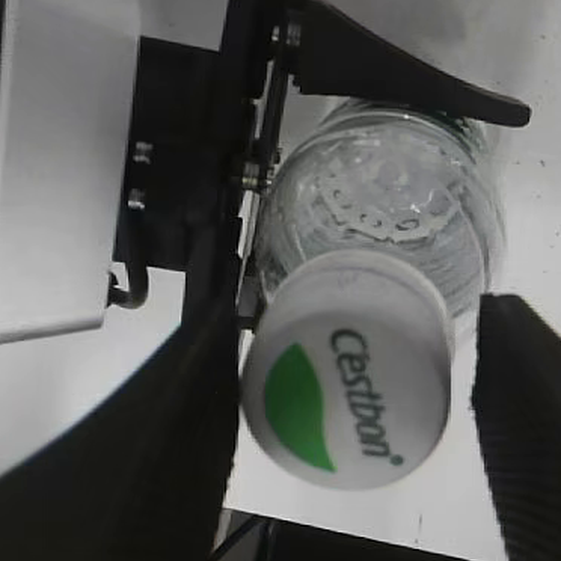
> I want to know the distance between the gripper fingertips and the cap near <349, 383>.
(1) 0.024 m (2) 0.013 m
(2) 0.013 m
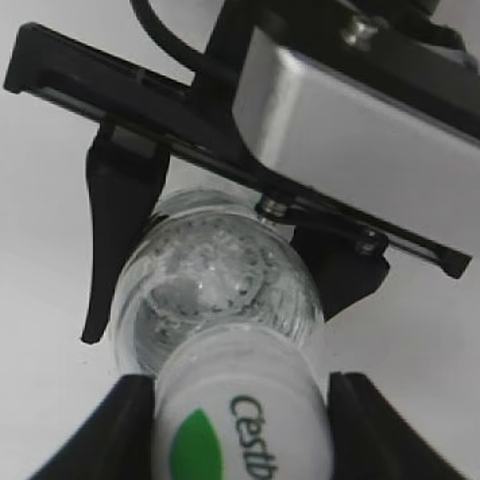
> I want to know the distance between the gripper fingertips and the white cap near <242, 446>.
0.016 m
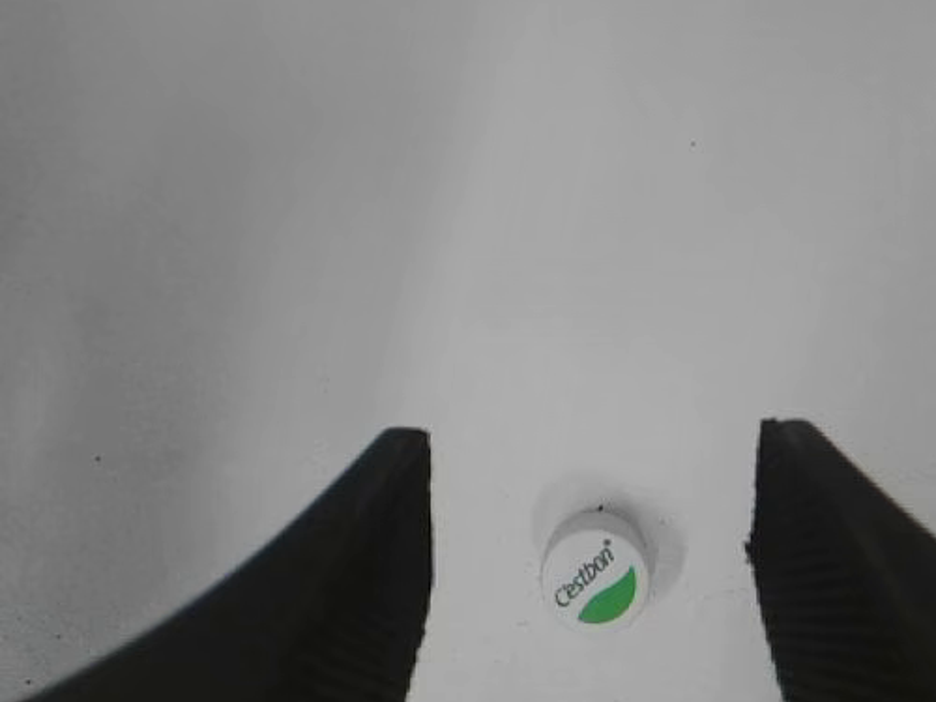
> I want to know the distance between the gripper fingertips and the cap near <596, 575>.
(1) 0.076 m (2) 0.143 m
(2) 0.143 m
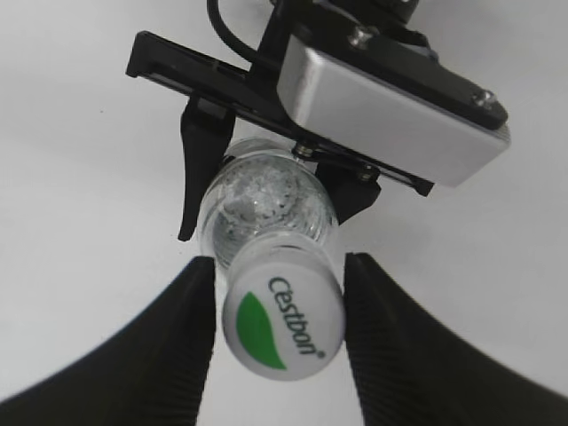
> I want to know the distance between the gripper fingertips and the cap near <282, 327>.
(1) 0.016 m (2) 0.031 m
(1) 0.016 m
